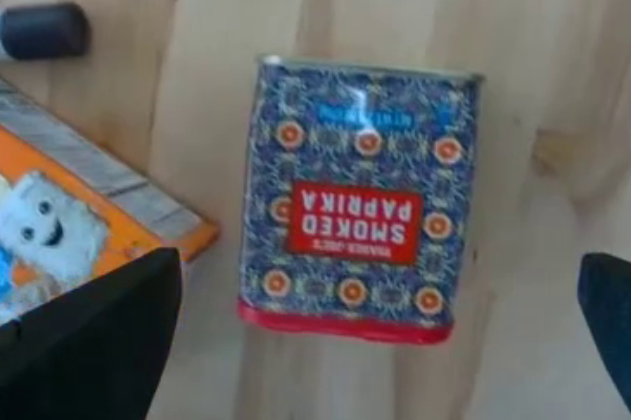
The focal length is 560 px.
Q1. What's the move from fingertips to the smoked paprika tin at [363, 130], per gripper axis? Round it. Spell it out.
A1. Zero centimetres left, one centimetre up, five centimetres forward.

